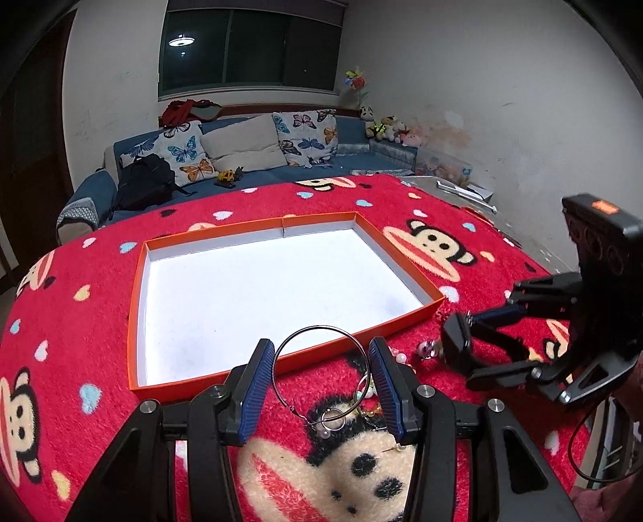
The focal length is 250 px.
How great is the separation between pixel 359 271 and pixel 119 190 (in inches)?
57.10

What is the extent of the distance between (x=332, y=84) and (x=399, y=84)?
1056mm

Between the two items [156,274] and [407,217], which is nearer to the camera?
[156,274]

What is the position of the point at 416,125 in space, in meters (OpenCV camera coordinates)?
(0.878, -1.441, 1.862)

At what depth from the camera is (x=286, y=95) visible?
2.088 meters

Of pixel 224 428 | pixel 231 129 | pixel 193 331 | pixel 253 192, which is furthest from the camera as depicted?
pixel 231 129

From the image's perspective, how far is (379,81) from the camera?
1.930 m

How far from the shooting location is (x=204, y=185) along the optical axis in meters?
1.298

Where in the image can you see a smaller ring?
[336,418]

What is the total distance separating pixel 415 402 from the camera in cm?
7.6

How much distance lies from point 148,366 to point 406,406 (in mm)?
203

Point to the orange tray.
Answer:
[136,321]

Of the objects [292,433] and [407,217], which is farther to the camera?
[407,217]

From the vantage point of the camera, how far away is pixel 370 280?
0.290 meters

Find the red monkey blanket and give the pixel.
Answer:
(100, 321)

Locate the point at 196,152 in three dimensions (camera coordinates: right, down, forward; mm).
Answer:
(-845, -848, 1337)

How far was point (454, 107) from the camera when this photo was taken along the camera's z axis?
4.925 ft

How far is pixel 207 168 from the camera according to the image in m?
1.374

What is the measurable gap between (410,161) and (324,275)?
2.015 meters

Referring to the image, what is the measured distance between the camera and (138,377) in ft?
0.464

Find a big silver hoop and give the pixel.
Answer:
[321,361]
